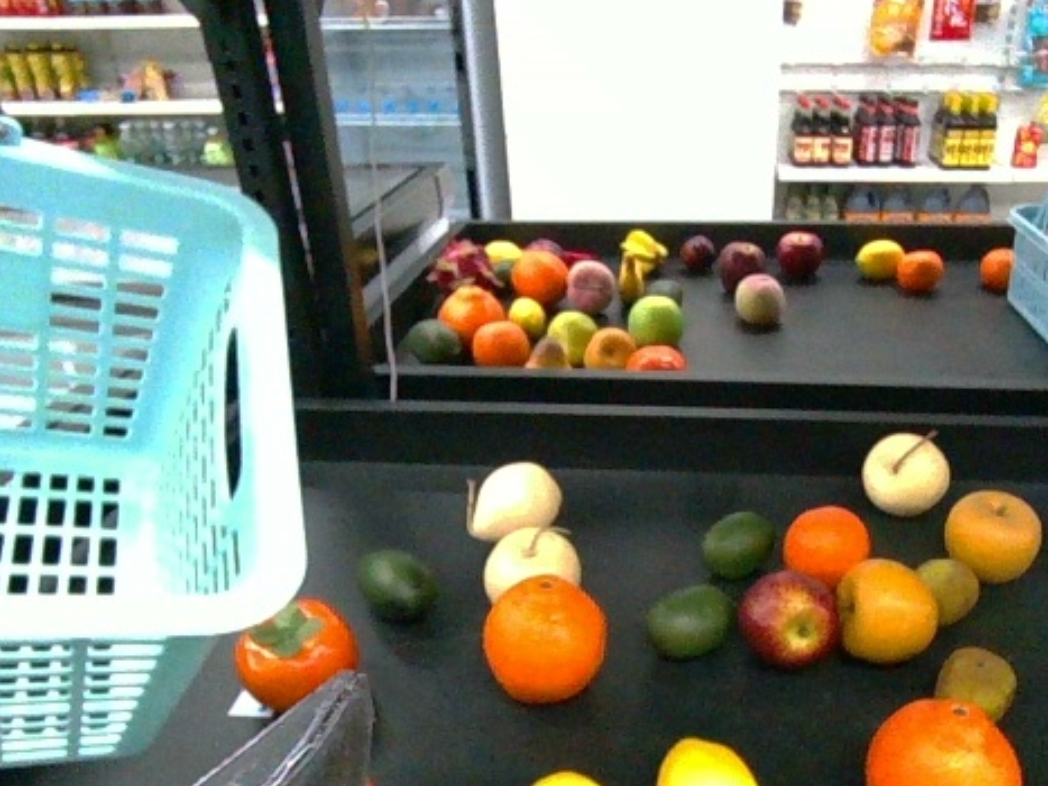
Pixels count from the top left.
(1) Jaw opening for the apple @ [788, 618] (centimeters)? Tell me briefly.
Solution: The physical width of the apple @ [788, 618] comes out to 8.2 cm.
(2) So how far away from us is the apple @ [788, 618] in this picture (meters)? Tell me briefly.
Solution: From the viewpoint of this photo, the apple @ [788, 618] is 0.736 m away.
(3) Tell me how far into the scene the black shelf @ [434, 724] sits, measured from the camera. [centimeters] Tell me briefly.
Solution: The distance from the camera to the black shelf @ [434, 724] is 71.1 cm.
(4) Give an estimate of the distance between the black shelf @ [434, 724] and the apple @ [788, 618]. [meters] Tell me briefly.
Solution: The direct distance between the black shelf @ [434, 724] and the apple @ [788, 618] works out to 0.298 m.
